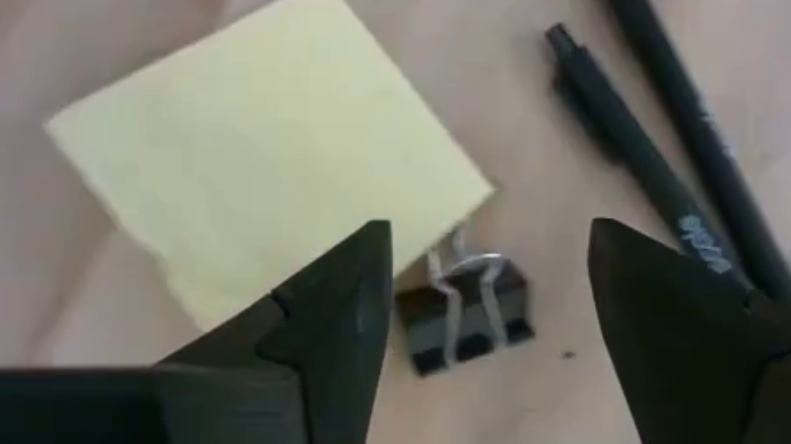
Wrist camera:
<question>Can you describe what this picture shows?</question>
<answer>Two dark gripper fingers are positioned around a black binder clip on a light surface, with a pale yellow square of paper and two dark pens or pen-like items nearby.</answer>
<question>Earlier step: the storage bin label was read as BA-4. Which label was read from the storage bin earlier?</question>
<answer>BA-4</answer>
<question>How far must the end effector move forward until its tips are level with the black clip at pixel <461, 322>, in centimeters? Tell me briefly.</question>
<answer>2.2cm in the pointing direction.</answer>
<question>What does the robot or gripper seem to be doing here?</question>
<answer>Reaching to grasp a binder clip</answer>
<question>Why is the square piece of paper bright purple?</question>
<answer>It isn't purple; it's pale yellow.</answer>
